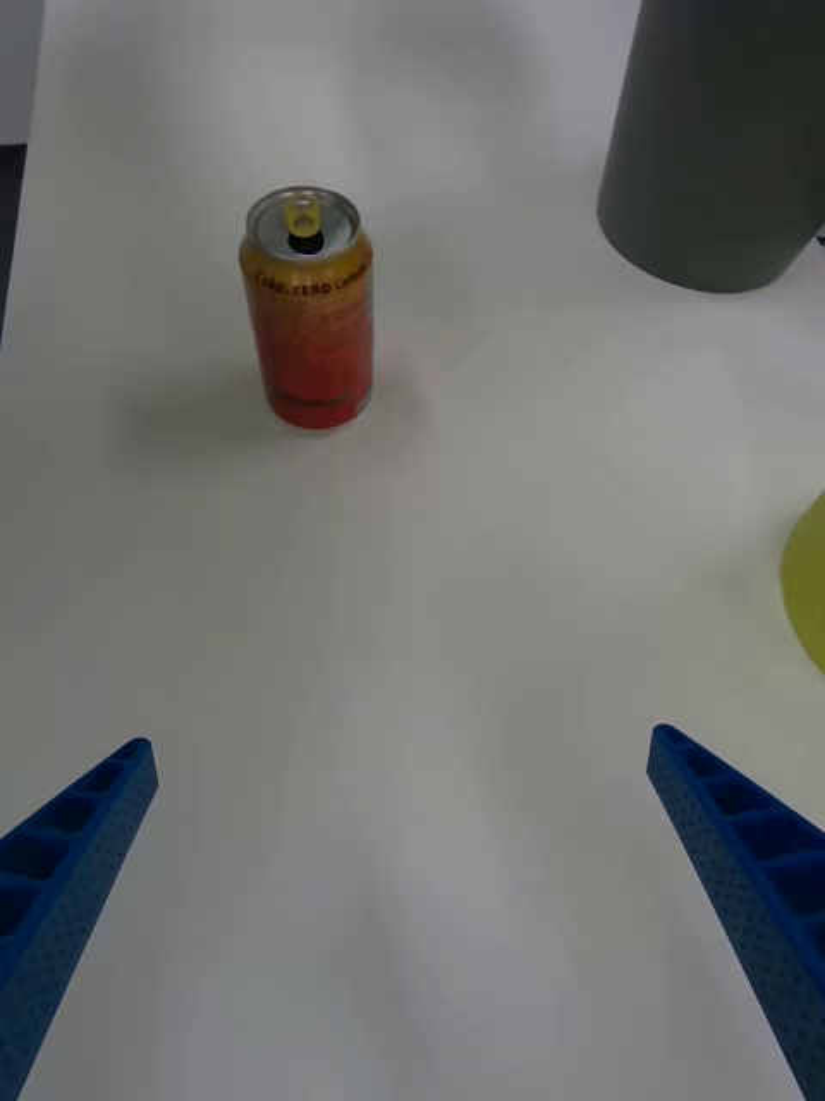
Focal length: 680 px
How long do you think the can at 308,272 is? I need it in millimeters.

126 millimeters.

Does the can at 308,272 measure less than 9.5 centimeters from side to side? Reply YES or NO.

YES.

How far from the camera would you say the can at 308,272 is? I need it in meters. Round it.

0.31 meters.

